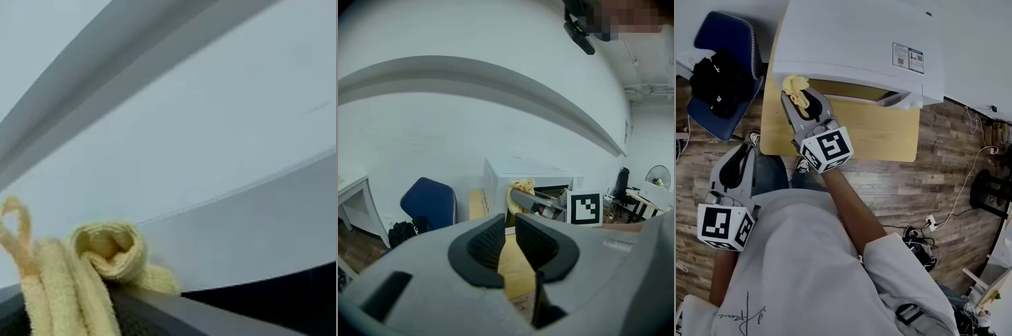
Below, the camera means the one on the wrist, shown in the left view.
depth of point 179,324
7.1 centimeters.
depth of point 51,257
7.6 centimeters.
depth of point 111,162
64.2 centimeters.
